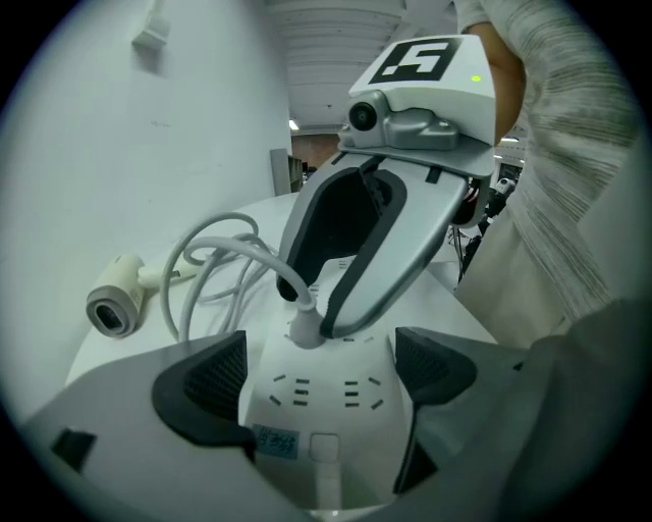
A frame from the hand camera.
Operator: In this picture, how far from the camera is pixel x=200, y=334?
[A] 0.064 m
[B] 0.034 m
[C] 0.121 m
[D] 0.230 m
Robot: C
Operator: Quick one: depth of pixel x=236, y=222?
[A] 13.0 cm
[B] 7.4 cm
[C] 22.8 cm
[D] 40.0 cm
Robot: D
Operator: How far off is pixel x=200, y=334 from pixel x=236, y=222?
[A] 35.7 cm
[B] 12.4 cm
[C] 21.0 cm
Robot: A
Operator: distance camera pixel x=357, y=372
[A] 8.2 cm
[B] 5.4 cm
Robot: A
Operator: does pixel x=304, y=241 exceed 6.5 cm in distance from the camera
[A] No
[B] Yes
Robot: B
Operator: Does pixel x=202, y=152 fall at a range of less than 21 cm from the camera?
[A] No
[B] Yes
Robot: A
